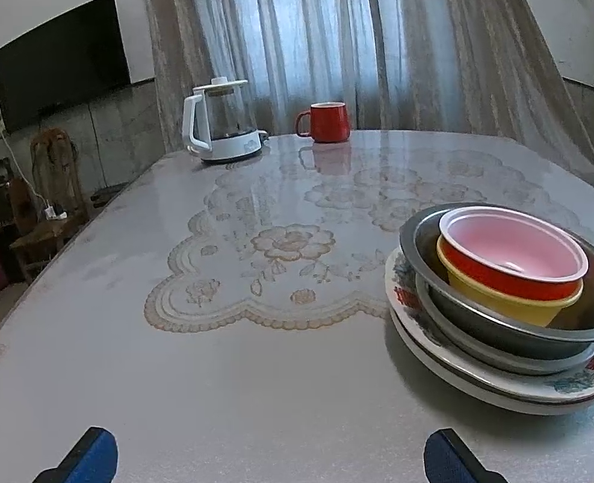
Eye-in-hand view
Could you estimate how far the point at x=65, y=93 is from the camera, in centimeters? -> 181.5cm
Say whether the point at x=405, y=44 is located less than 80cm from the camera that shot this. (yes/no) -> No
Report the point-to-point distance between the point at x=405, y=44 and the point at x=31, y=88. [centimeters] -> 219.2cm
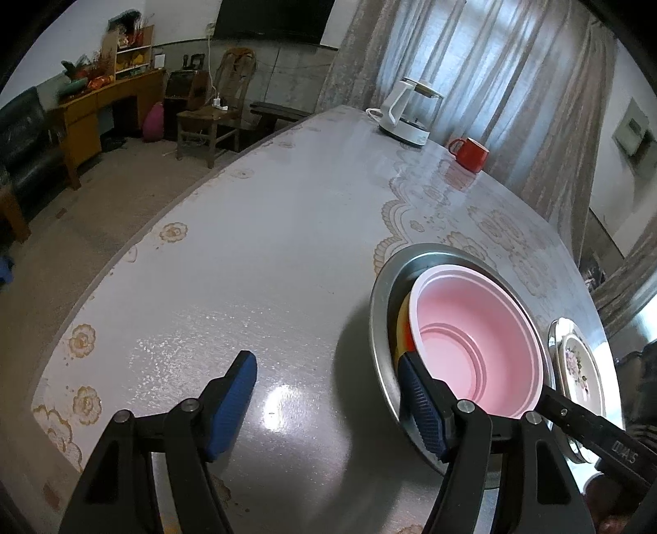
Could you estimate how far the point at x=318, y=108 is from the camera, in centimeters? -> 156.2cm
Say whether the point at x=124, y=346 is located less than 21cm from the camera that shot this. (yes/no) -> Yes
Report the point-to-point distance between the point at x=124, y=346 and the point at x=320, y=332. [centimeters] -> 13.7cm
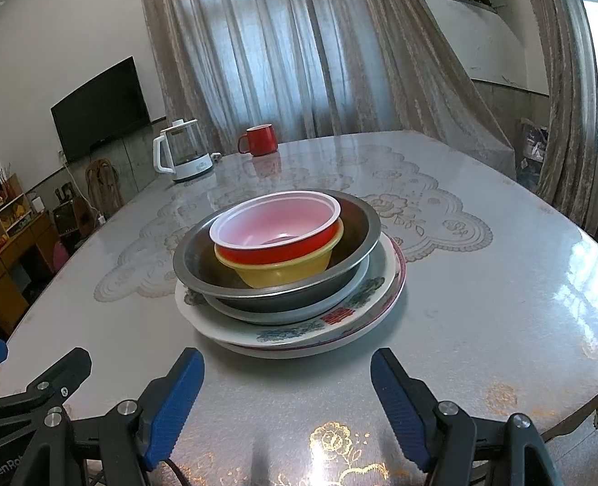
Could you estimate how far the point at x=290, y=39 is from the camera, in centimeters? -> 154.4cm
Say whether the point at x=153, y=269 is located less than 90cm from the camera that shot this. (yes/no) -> Yes
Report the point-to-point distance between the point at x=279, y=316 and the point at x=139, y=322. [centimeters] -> 18.5cm
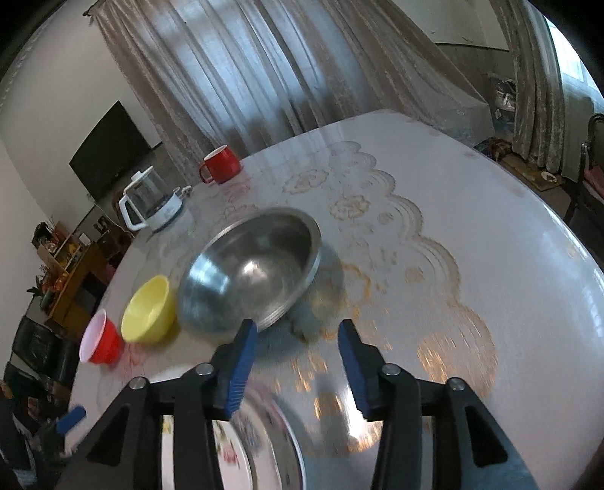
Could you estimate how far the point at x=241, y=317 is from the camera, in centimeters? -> 25.4cm
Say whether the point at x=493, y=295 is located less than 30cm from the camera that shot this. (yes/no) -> Yes
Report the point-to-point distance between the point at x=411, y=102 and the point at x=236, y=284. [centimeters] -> 159.9cm
